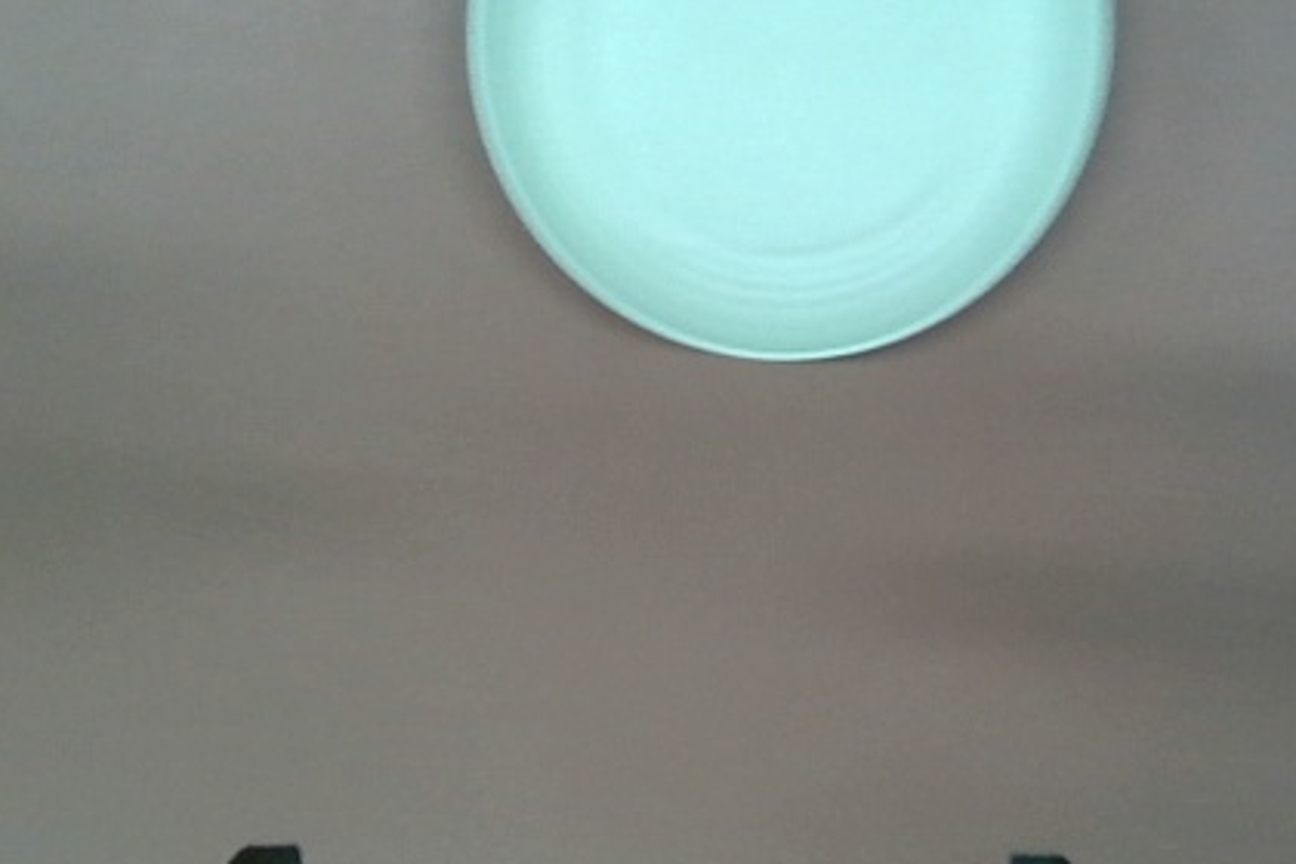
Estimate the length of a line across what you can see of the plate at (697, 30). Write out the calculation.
True size ≈ 23.0 cm
Edges: (470, 30), (1112, 30)
Size in pixels = 1112 - 470 = 642 px
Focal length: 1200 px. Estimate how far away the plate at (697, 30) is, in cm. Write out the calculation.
Distance = focal length × true size / size in pixels = 1200 × 23.0 / 642 = 43.0 cm
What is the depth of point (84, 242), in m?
0.474
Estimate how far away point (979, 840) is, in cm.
52.5
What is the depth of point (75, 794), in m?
0.541
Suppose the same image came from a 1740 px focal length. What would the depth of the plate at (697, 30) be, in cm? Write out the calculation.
Distance = focal length × true size / size in pixels = 1740 × 23.0 / 642 = 62.3 cm
